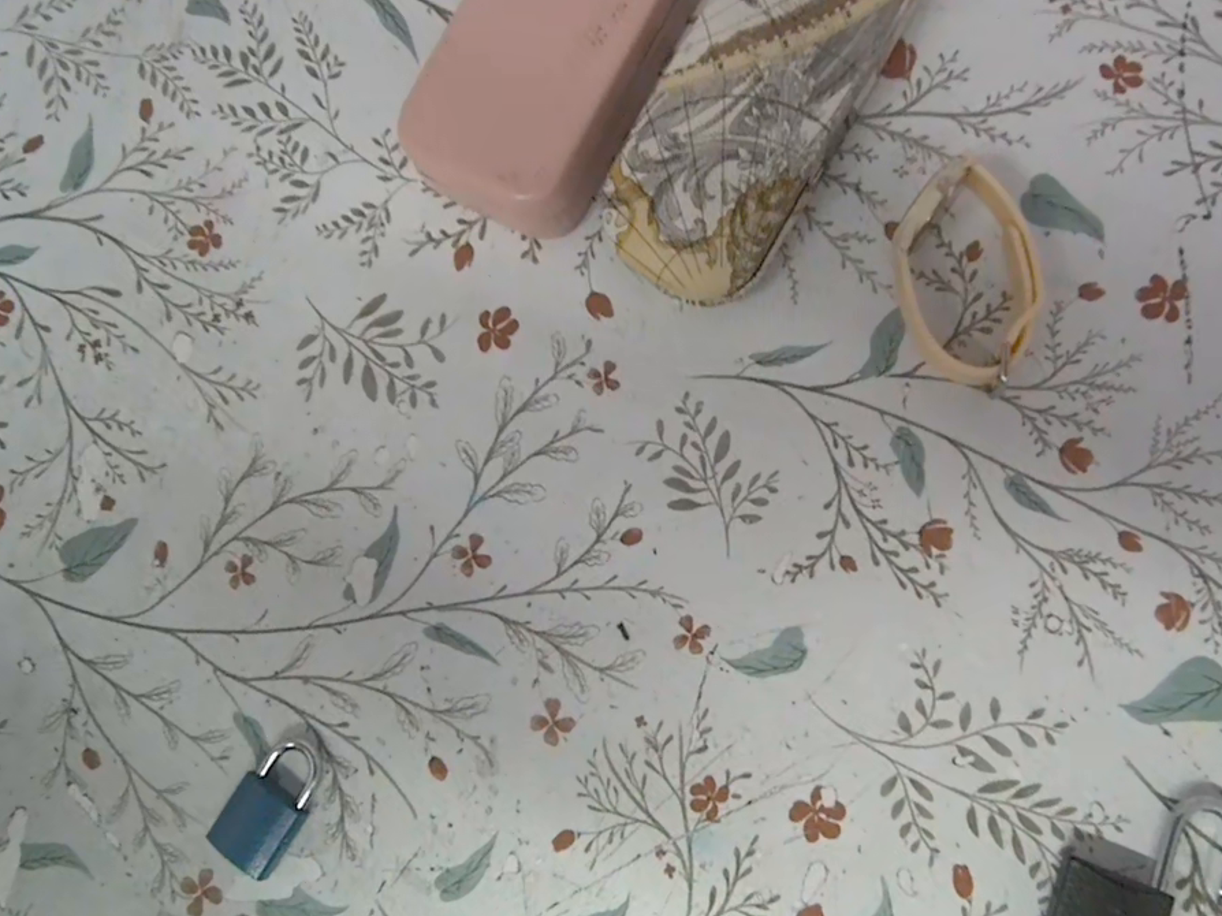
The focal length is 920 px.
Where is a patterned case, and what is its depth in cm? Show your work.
Position in the image: (797, 22)
Edges: (686, 31), (845, 122)
Apparent size = sqrt((845 - 686)**2 + (122 - 31)**2) = 183 px
True size ~ 6.2 cm
Distance = focal length * true size / apparent size = 920 * 6.2 / 183 = 31.2 cm
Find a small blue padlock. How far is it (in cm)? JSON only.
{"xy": [269, 803], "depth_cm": 30.8}
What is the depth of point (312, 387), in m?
0.346
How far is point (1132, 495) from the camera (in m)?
0.305
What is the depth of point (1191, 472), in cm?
30.4
